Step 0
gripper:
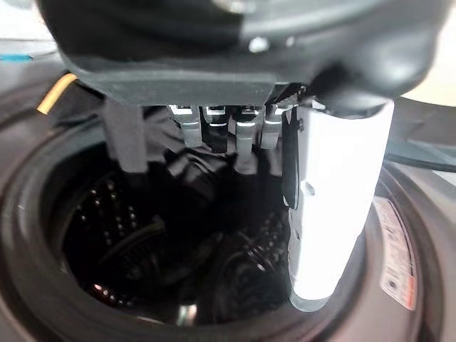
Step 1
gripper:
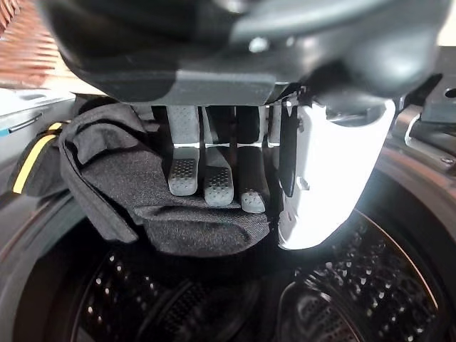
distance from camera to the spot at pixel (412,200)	20.9 cm
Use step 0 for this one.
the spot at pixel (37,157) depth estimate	26.2 cm
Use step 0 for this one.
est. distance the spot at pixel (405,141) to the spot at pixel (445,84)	8.9 cm
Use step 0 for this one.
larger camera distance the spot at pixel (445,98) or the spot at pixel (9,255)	the spot at pixel (445,98)
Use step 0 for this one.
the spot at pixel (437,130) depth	30.1 cm
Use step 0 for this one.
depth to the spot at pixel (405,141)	31.3 cm
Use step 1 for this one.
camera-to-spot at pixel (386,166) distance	24.2 cm
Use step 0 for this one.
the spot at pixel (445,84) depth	30.4 cm
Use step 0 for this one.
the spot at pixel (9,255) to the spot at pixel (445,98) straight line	48.8 cm
